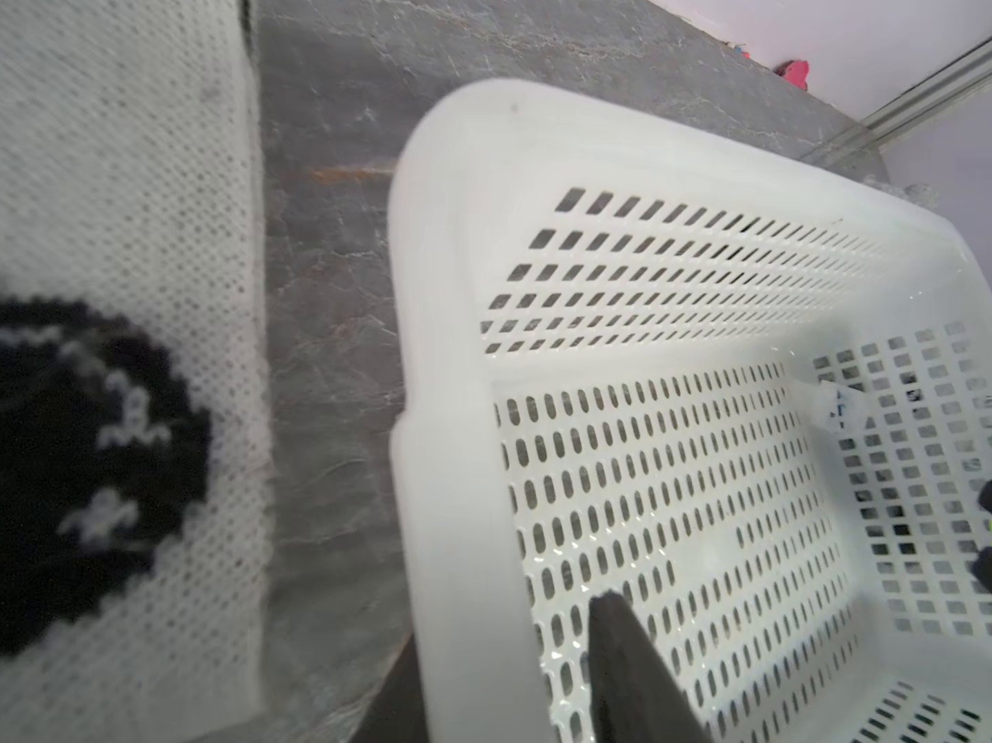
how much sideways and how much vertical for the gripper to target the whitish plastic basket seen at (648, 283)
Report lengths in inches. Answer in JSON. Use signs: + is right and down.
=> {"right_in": 1.9, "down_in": -1.3}
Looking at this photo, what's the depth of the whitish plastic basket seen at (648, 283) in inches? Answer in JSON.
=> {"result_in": 6.6}
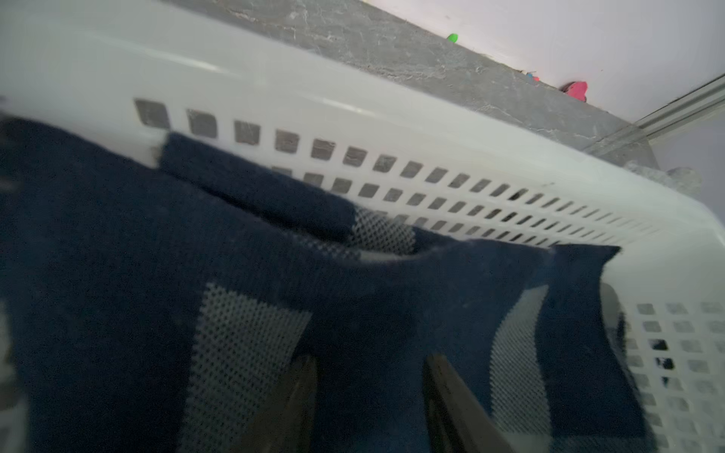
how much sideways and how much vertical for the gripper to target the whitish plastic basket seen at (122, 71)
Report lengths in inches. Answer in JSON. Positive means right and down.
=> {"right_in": -2.1, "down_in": -3.6}
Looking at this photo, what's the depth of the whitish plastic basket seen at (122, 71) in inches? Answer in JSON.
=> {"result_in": 2.2}
